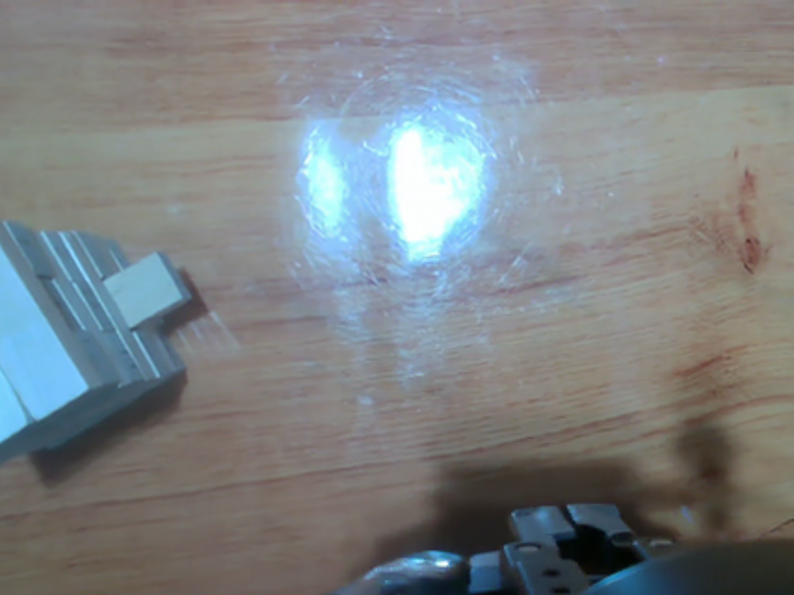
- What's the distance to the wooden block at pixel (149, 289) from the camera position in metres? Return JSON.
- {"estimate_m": 0.382}
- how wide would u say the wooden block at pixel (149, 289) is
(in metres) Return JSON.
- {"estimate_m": 0.030}
